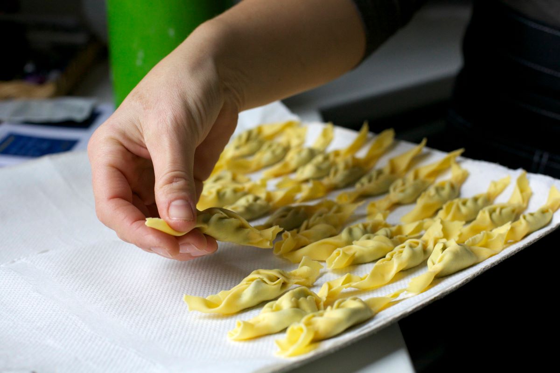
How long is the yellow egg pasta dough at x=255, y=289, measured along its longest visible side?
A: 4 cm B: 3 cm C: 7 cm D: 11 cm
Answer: C
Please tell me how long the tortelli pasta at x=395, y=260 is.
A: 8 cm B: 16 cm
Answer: A
